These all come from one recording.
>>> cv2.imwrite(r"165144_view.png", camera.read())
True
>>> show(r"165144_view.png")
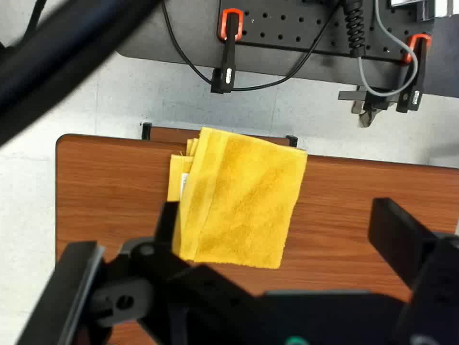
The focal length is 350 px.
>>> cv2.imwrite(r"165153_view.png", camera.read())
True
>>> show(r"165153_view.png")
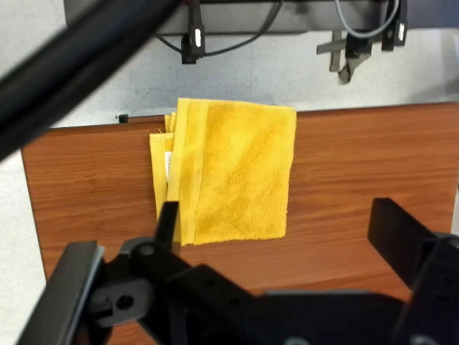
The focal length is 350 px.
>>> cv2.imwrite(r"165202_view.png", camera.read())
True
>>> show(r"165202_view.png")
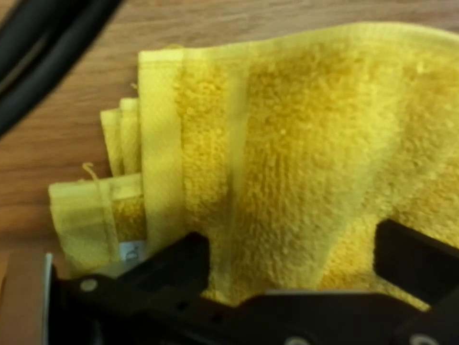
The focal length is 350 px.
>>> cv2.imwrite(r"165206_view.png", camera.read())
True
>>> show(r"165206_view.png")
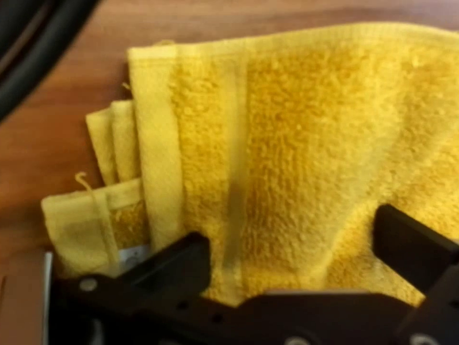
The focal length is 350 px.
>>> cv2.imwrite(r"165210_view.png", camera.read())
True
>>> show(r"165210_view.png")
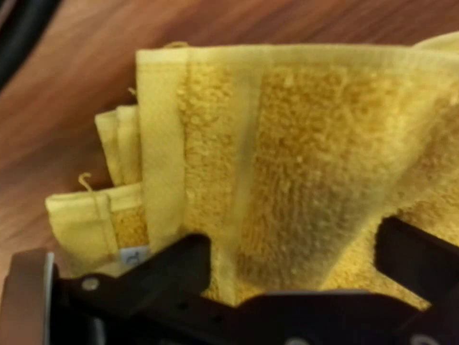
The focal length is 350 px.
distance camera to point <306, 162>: 120 mm.
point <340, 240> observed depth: 132 mm.
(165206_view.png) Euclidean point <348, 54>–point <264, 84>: 28 mm.
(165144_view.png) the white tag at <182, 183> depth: 454 mm.
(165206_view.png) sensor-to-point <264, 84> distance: 121 mm.
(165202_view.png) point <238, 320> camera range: 77 mm.
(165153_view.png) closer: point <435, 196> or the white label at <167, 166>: The white label at <167, 166>.
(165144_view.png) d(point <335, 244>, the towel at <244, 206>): 163 mm.
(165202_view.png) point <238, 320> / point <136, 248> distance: 66 mm.
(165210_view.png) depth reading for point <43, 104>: 130 mm.
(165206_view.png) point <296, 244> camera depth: 134 mm.
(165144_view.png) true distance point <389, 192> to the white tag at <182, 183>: 303 mm.
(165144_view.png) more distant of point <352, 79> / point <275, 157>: Point <352, 79>.
